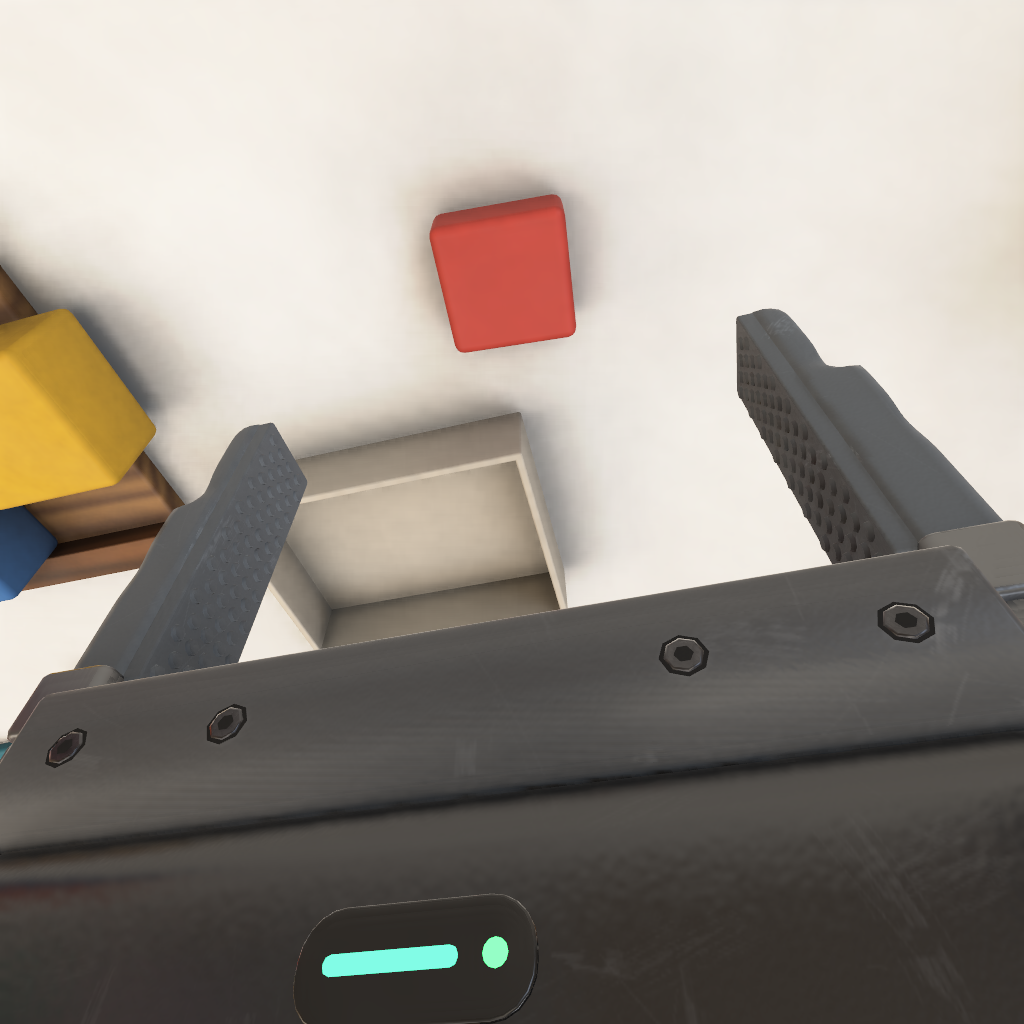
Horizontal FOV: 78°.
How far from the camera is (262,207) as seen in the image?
0.630 feet

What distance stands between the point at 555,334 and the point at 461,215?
4.5 centimetres

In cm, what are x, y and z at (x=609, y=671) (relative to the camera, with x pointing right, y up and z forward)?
(1.0, -1.6, 6.3)

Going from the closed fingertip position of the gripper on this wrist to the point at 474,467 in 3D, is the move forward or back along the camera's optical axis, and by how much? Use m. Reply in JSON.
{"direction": "forward", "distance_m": 0.070}

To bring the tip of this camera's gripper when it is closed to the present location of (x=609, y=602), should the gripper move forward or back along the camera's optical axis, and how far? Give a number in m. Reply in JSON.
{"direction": "back", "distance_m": 0.083}

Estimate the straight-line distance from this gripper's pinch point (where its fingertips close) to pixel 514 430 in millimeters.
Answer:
78

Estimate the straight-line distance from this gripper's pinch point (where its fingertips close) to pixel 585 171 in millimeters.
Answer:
86

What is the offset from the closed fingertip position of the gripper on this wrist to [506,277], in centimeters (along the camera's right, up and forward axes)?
(0.1, 4.5, 3.6)

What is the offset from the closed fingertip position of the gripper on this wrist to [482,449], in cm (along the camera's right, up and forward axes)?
(-0.8, -0.3, 7.4)

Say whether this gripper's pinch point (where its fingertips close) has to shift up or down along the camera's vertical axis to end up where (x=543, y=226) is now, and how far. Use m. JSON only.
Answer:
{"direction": "up", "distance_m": 0.056}

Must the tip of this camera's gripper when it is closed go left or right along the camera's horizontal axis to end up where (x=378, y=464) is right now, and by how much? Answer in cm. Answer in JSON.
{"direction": "left", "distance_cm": 4.8}

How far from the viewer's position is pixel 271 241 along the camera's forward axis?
0.20 m

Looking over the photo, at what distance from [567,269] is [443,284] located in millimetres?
38

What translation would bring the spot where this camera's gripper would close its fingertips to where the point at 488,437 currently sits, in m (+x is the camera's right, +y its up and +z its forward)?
(-0.006, 0.002, 0.079)

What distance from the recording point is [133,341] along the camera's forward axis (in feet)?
0.72

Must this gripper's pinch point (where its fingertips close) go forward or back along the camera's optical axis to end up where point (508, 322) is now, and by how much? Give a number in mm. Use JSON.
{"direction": "forward", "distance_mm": 45}

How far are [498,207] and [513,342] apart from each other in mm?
40

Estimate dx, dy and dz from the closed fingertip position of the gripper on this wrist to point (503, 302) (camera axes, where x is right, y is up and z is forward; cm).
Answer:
(0.0, 3.9, 4.1)

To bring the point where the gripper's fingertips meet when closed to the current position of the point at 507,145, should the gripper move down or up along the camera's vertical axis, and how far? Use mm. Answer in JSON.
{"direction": "up", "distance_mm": 81}

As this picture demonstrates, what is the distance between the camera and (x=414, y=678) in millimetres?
68
